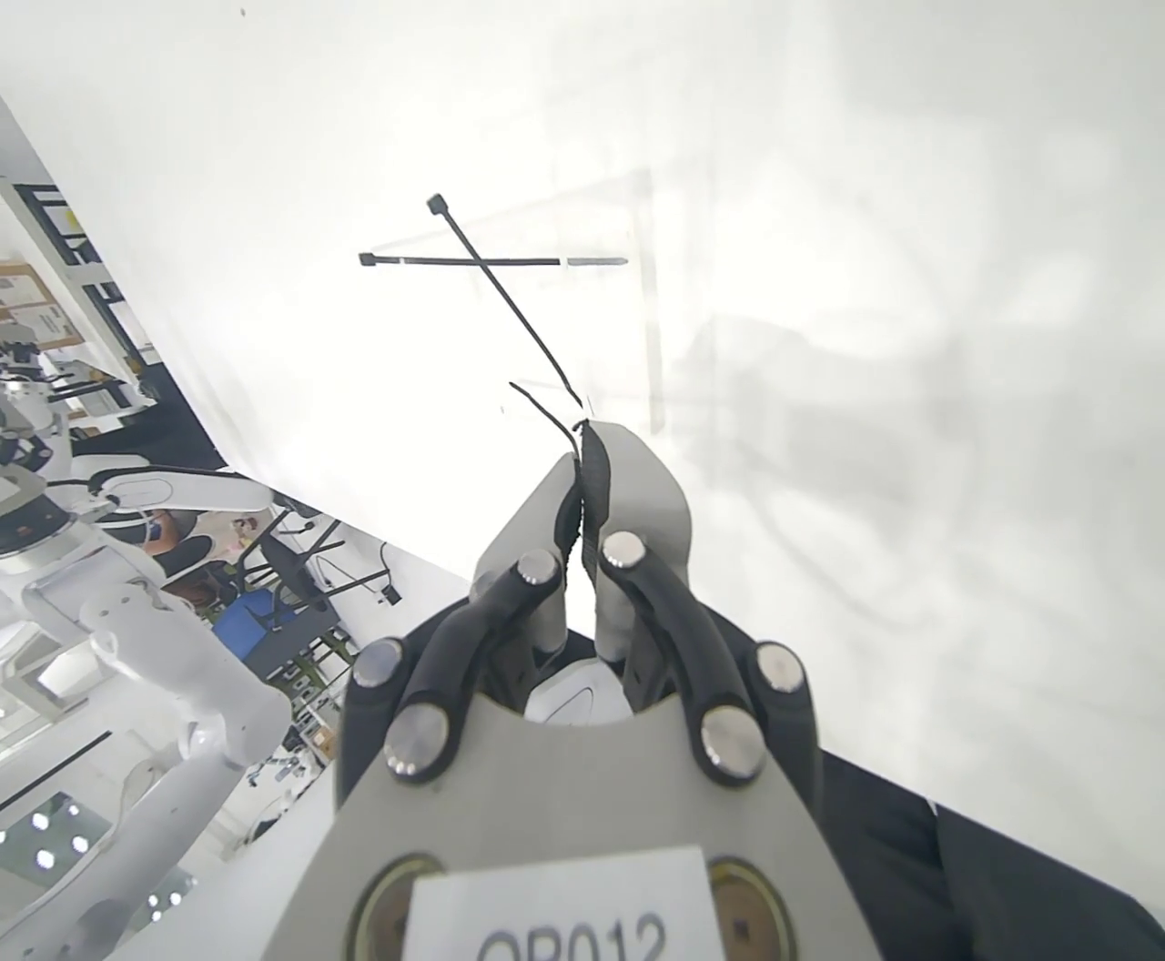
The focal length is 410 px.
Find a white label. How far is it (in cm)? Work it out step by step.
Position in the image: (644, 905)
Edges: (410, 903), (712, 903)
Apparent size = 712 − 410 = 302 px
Physical size ≈ 3.3 cm
Depth = focal length × physical size ÷ apparent size = 410 × 3.3 ÷ 302 = 4.5 cm
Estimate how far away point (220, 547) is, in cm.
242.8
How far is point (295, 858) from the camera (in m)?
0.38
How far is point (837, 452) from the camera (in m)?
0.14
